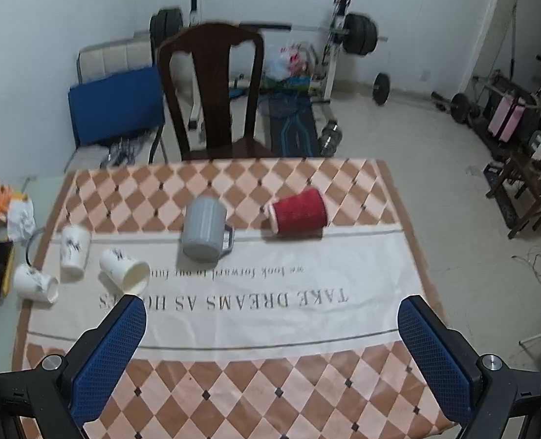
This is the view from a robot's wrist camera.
Input: What's the 3D distance pixel (73, 80) to the dark wooden chair at (212, 90) (meters)? Roughly is fine.
Output: Approx. 0.72 metres
Input: The grey mug at (205, 235) to the checkered tablecloth at (235, 397), how far (meters)? Roughly is fine.
Output: Approx. 0.31 metres
Input: Say which is more distant from the camera: the red ribbed paper cup at (300, 210) or pixel (504, 140).
Output: Pixel (504, 140)
Input: Depth reading at the checkered tablecloth at (235, 397) (meters)? Roughly is fine.
Output: Approx. 0.46 metres
Input: Between pixel (373, 130) and the red ribbed paper cup at (300, 210), how far is it (meters)? Roughly is fine.
Output: Approx. 1.86 metres
Input: Find how much deeper the dark wooden chair at (212, 90) is than the grey mug at (205, 235) in this image. Give it in meters. Roughly is fine.
Output: Approx. 0.55 metres
Input: Are the camera and pixel (142, 193) separated by more than 1 metre? Answer yes or no.
Output: No
Input: Say which is more distant from the camera: pixel (373, 130) or pixel (333, 173).
Output: Pixel (373, 130)
